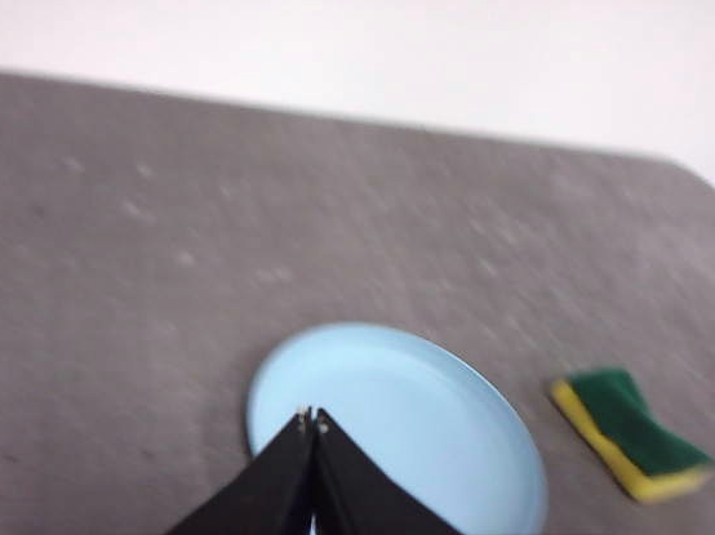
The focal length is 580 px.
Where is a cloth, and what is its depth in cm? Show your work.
Pixel: (631, 432)
Edges: (601, 460), (649, 411)
Span in the image = √((649 - 601)² + (460 - 411)²) = 69 px
Physical span ≈ 5.1 cm
Distance from the camera = focal length · physical span / span in the image = 580 · 5.1 / 69 = 42.9 cm
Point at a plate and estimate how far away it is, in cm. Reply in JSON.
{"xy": [405, 432], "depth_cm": 41.4}
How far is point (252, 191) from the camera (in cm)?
60.9
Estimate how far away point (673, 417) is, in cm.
52.0
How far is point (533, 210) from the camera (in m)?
0.759
